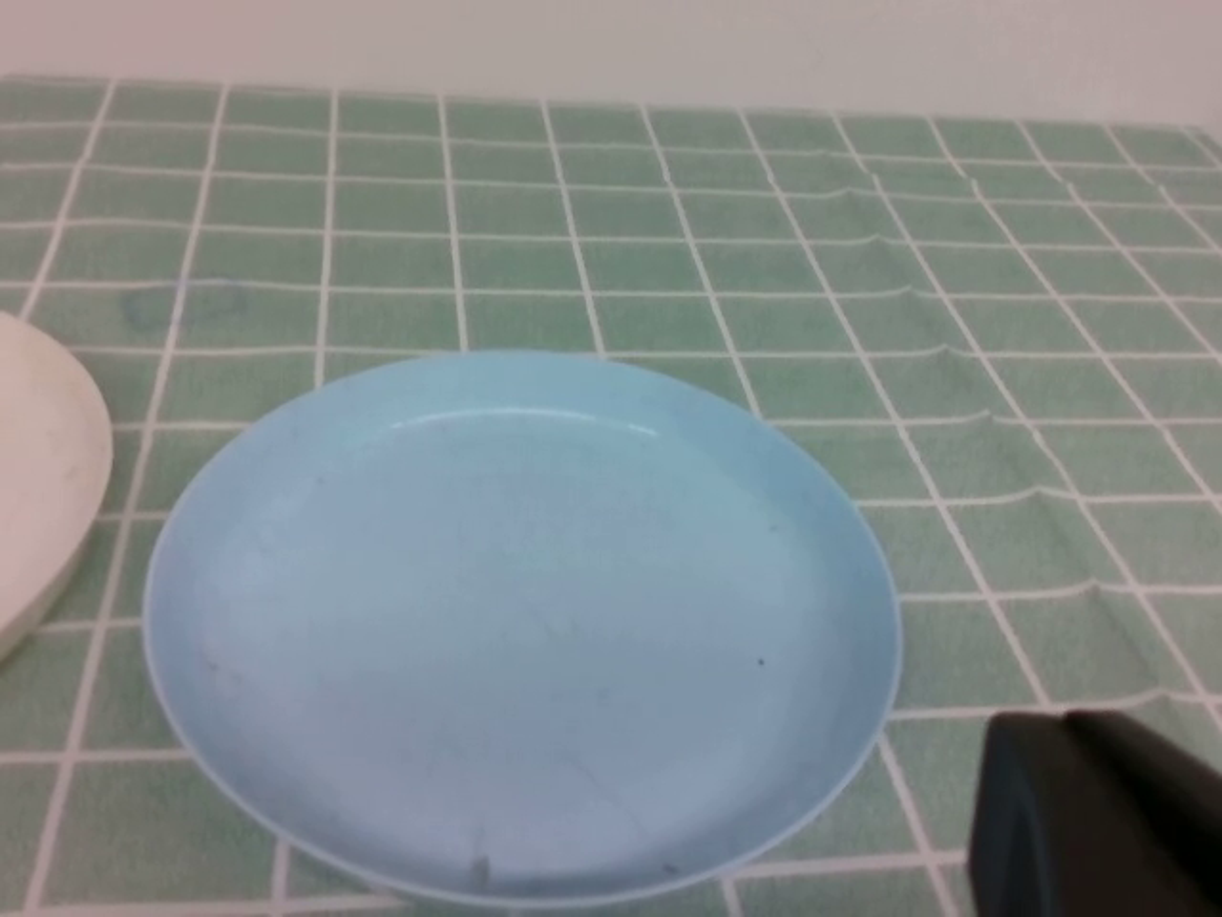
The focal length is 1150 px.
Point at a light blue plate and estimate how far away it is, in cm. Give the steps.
Location: (516, 629)
Edges: (146, 630), (898, 630)
Apparent size = 898 − 146 = 752 px
True size ≈ 18.3 cm
Distance from the camera = focal length × true size / apparent size = 1150 × 18.3 / 752 = 28.0 cm
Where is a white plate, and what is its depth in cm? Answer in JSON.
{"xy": [58, 453], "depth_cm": 32.2}
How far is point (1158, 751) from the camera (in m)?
0.102
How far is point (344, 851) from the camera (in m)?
0.245
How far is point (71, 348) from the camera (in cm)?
36.0
